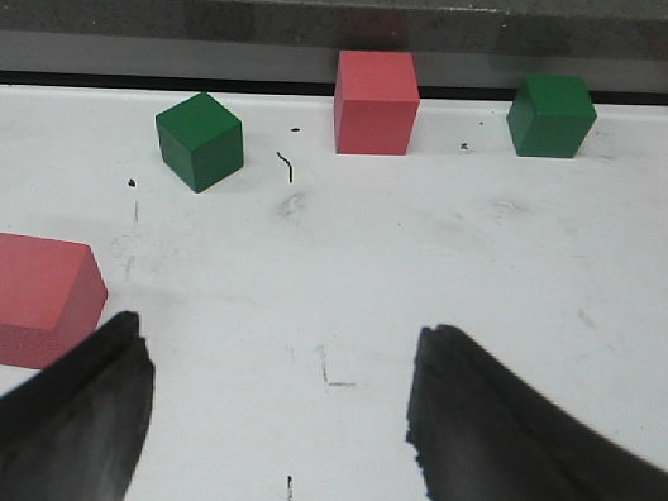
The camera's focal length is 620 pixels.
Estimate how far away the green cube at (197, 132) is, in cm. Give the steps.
Physical size ~ 6.5 cm
Endpoints: (182, 103), (221, 179)
Size in pixels = sqrt((221 - 182)**2 + (179 - 103)**2) = 85 px
Distance = focal length * physical size / size in pixels = 620 * 6.5 / 85 = 47.4 cm
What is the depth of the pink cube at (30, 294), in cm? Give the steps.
Physical size ~ 7.9 cm
Endpoints: (21, 366), (39, 238)
Size in pixels = sqrt((39 - 21)**2 + (366 - 238)**2) = 129 px
Distance = focal length * physical size / size in pixels = 620 * 7.9 / 129 = 38.0 cm
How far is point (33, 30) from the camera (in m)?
0.51
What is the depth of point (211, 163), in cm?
47.1
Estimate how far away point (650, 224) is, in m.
0.49
